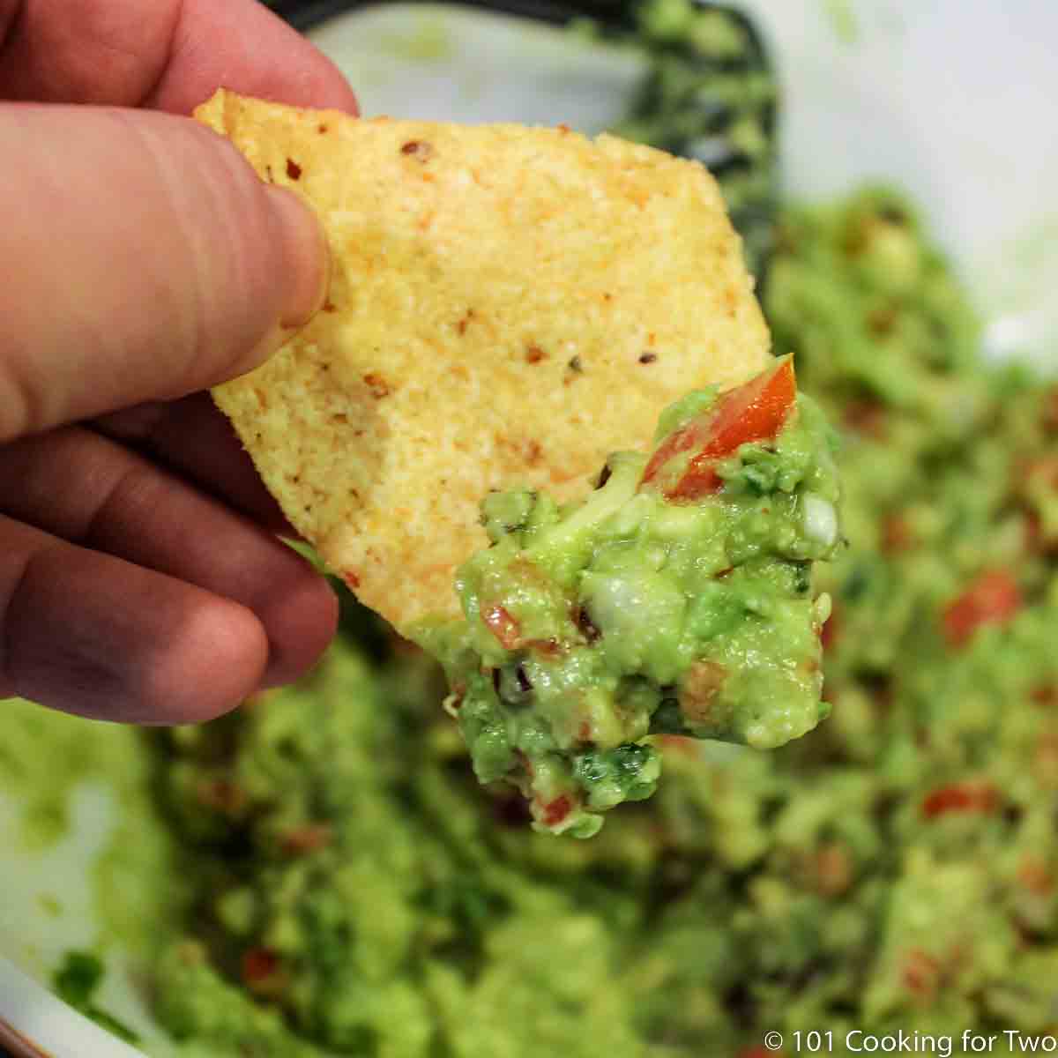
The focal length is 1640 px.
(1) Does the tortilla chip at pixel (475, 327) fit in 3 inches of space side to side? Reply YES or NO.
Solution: YES
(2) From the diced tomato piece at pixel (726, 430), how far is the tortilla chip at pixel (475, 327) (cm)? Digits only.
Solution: 2.5
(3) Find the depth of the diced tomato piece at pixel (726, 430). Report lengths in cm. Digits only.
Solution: 11.9
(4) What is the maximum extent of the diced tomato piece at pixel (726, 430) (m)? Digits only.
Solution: 0.013
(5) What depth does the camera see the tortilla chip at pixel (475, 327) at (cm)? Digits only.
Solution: 13.3
